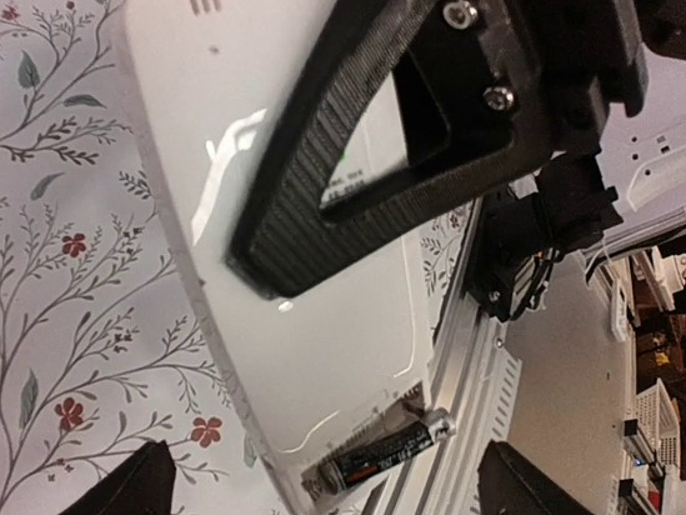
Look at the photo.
how far away is point 229,210 from the camera in this shot
[metres] Format: JSON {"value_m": 0.068}
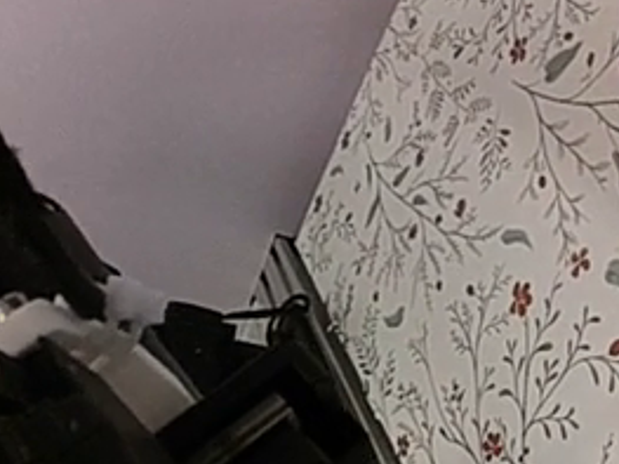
how far away is point 594,408 from the camera in this shot
[metres] Format: JSON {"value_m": 0.331}
